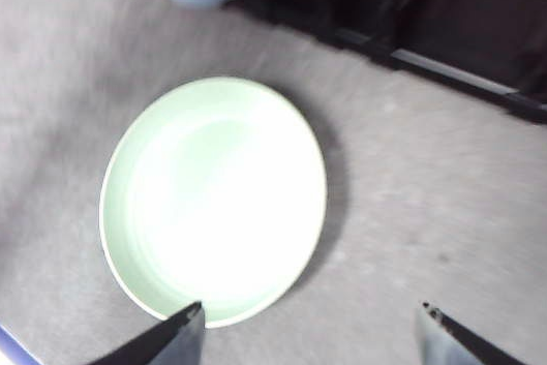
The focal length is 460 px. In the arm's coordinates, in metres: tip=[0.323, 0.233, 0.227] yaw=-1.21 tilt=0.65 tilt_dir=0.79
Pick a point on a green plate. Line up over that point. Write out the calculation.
Green plate: at (212, 207)
Where the gripper would land: (405, 321)
Error right in the image ≈ -0.157 m
Error up in the image ≈ 0.093 m
Image right, in the arm's axes = (cos(yaw), sin(yaw)) = (cos(-1.21), sin(-1.21)) = (0.353, -0.936)
Image up, in the arm's axes = (-sin(yaw), cos(yaw)) = (0.936, 0.353)
Move = error right × image right + error up × image up = -0.157 × (0.353, -0.936) + 0.093 × (0.936, 0.353) = (0.032, 0.180) m
New position = tip + move = (0.323, 0.233) + (0.032, 0.180) = (0.355, 0.413) m
Distance to move = √(0.032² + 0.180²) = 0.183 m
Lined up to begin with (within 0.02 m)? 0.183 ≥ 0.02, so no
